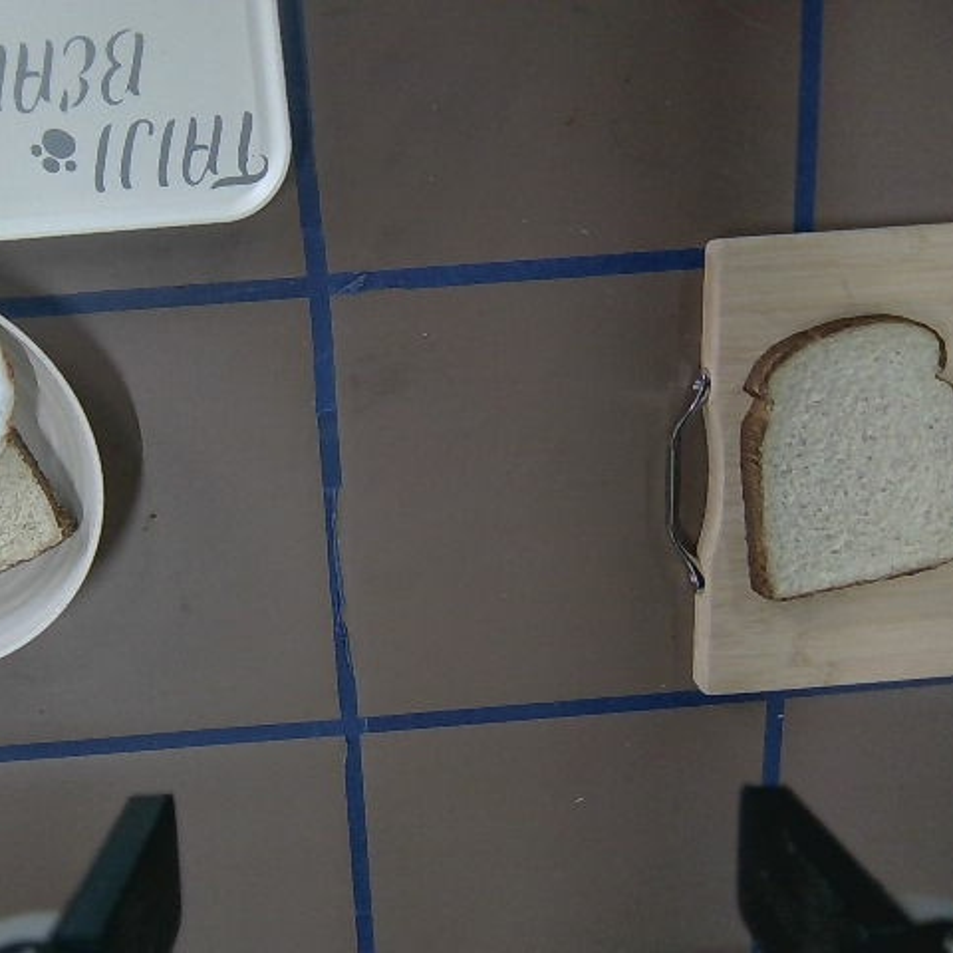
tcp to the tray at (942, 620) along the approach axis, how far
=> 0.330 m or so.
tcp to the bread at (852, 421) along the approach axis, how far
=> 0.296 m or so.
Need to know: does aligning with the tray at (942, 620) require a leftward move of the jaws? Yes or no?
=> no
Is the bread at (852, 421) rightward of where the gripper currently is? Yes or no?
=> yes
